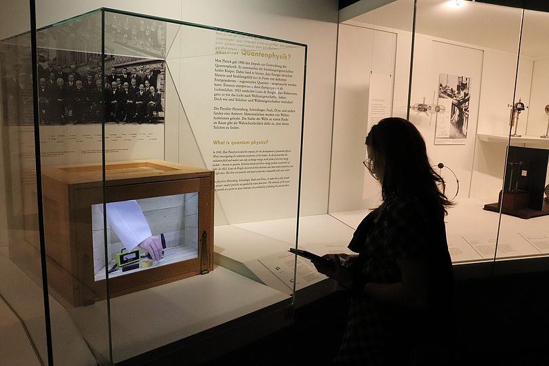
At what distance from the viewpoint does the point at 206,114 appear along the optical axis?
2.10 m

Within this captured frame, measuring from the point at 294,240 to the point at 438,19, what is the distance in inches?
89.1

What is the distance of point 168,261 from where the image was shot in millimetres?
2043

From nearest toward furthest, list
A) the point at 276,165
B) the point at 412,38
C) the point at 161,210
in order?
1. the point at 161,210
2. the point at 276,165
3. the point at 412,38

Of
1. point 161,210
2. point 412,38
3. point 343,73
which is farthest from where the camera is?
point 343,73

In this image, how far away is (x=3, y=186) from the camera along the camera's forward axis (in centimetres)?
161

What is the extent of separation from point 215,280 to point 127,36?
1.25 meters

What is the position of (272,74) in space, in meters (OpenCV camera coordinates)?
(-0.01, -0.55, 2.26)

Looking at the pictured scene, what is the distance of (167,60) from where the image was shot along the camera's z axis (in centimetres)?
203

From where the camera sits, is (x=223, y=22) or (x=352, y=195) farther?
(x=352, y=195)

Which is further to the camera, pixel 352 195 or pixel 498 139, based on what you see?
pixel 352 195

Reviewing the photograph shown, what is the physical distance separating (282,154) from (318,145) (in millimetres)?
2183

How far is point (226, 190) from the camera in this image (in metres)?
2.28

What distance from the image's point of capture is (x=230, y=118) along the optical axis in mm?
2172

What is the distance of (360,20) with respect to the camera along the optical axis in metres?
4.30

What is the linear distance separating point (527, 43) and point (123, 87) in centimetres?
328

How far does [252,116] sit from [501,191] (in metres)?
2.55

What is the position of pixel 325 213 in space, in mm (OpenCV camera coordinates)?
(540, 326, 4684)

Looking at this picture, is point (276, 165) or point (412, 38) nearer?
point (276, 165)

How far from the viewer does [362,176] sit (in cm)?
464

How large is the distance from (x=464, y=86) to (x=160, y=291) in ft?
9.55

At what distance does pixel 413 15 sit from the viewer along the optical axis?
3.53 metres

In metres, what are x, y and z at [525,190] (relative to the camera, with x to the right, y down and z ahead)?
(2.14, 0.06, 3.78)
